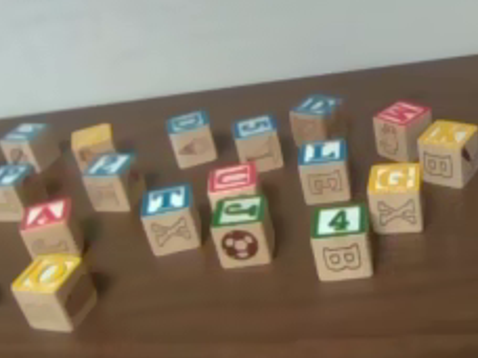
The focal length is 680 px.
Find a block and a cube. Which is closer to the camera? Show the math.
Block: at (342, 254), depth ≈ 36.9 cm
Cube: at (449, 141), depth ≈ 42.4 cm
Comparison: 36.9 < 42.4
Answer: block
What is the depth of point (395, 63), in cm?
61.8
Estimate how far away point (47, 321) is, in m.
0.38
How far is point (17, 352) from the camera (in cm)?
36.8
